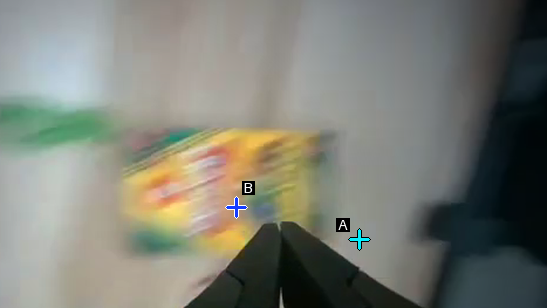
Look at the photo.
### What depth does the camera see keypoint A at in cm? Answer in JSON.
{"result_cm": 24.5}

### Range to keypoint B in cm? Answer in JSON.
{"result_cm": 22.7}

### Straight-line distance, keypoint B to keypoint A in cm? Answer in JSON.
{"result_cm": 8.2}

